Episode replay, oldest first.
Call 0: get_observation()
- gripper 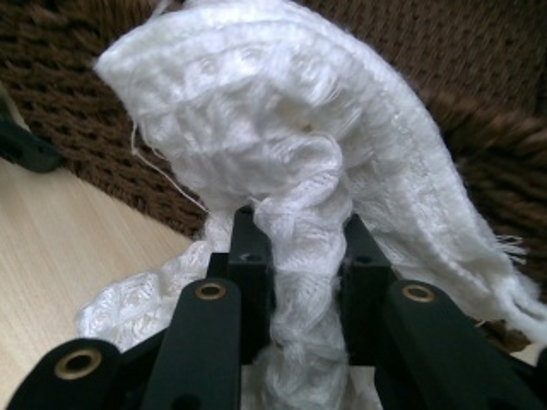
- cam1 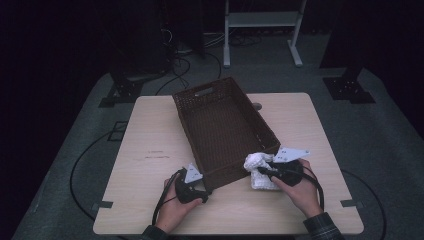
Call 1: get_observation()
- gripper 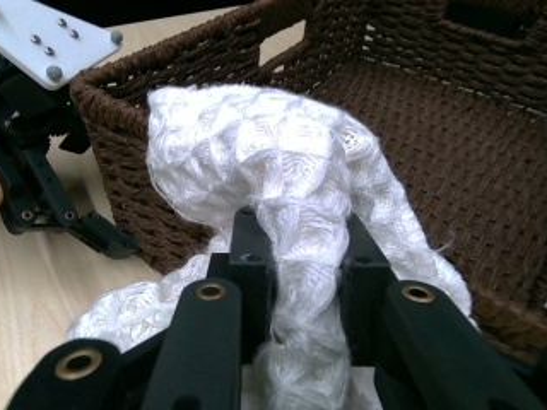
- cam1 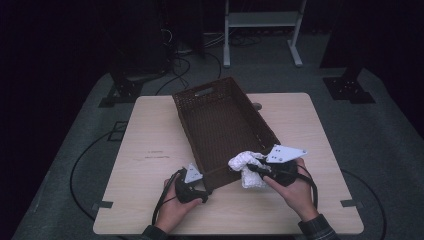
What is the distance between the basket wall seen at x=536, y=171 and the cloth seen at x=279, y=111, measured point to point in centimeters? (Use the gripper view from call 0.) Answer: 6.0 centimeters.
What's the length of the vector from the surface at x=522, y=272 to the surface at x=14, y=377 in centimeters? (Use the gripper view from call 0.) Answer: 18.9 centimeters.
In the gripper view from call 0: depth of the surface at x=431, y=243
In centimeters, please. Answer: 8.7 centimeters.
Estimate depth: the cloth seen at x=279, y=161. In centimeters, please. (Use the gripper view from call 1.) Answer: 8.5 centimeters.
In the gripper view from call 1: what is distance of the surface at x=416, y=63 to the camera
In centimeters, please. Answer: 43.3 centimeters.
